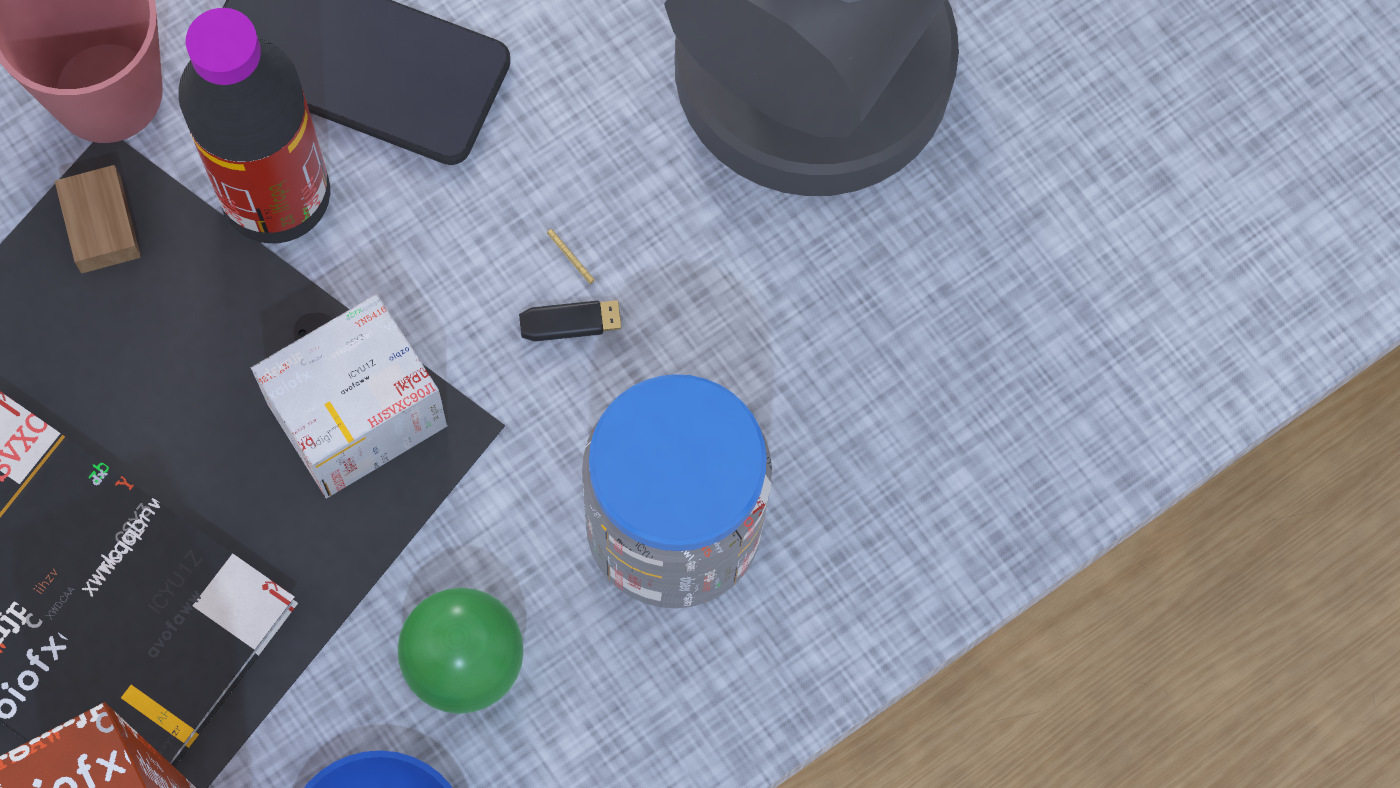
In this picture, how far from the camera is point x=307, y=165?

~1.18 m

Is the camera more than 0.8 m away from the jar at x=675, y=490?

yes

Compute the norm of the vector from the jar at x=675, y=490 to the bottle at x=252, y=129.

~0.25 m

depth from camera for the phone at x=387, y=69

~1.26 m

